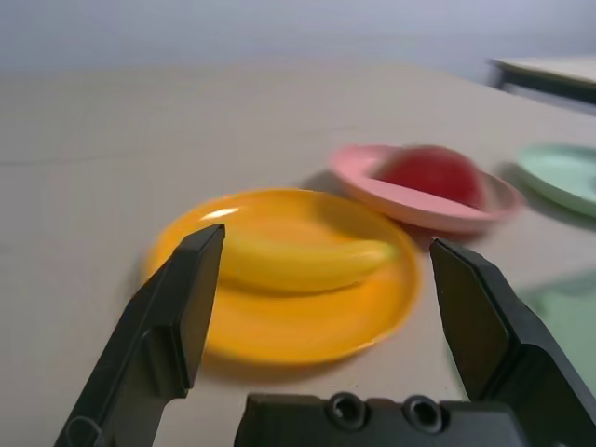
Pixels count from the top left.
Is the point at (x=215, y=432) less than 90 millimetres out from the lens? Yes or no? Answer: no
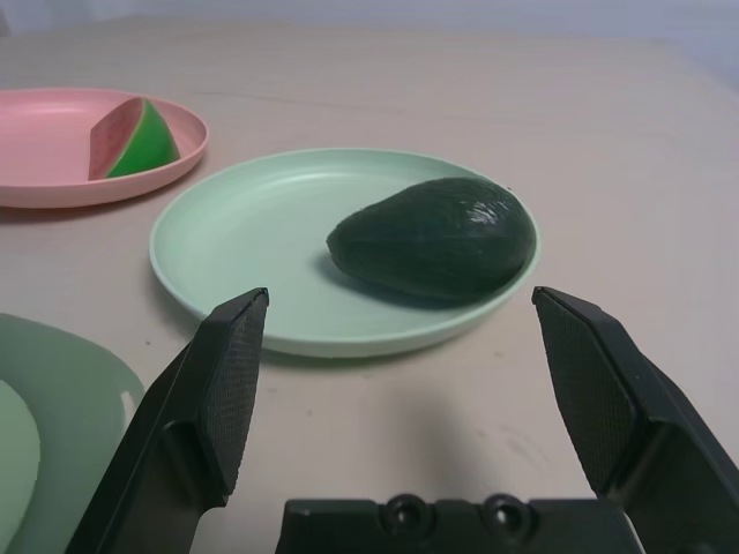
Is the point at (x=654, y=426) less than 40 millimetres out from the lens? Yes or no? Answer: no
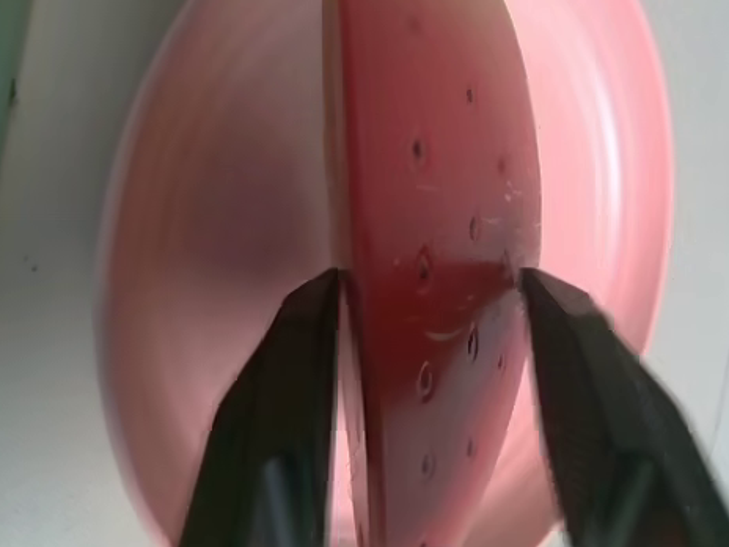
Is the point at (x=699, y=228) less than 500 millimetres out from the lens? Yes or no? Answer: yes
